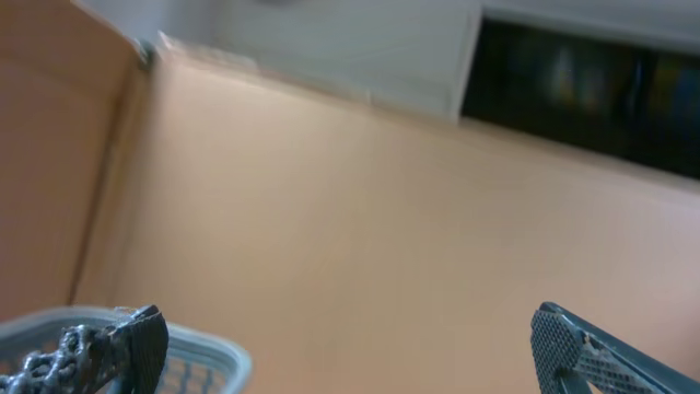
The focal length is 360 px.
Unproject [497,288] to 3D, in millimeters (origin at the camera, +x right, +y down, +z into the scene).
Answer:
(326, 203, 791)

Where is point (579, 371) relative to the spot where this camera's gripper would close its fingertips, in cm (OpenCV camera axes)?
(5.0, 0.4, -2.0)

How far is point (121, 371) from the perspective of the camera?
0.078 metres

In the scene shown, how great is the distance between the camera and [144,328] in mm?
84

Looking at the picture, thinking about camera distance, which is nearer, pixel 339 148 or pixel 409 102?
pixel 339 148

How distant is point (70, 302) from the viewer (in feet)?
2.356

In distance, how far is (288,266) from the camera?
808 millimetres

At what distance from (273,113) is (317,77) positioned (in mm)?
1702

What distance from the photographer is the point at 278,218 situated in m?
0.813

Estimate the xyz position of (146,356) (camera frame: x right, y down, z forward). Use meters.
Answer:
(-0.050, 0.038, 0.085)

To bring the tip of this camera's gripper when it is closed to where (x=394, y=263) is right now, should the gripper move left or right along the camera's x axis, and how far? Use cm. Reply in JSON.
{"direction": "right", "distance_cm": 9.7}

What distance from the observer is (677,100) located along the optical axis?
2.145 metres

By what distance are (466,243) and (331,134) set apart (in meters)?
0.393

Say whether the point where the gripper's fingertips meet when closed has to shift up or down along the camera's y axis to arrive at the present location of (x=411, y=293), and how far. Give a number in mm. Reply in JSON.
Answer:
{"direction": "down", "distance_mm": 182}

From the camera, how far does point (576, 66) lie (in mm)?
2213

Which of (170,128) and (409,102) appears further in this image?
(409,102)

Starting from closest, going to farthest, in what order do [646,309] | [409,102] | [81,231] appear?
[81,231] < [646,309] < [409,102]

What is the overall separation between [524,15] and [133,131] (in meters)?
2.321

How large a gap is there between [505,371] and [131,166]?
973 millimetres

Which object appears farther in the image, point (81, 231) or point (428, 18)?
point (428, 18)

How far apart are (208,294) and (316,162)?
1.287 feet

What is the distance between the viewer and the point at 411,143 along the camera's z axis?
0.810 metres

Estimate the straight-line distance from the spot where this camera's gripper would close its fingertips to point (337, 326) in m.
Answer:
0.752

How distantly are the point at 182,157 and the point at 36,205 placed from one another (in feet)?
0.921

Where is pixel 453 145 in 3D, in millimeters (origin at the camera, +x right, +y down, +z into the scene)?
(231, -120, 806)

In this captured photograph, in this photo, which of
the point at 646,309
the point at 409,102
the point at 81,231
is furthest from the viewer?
the point at 409,102

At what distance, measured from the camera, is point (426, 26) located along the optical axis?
2326 millimetres
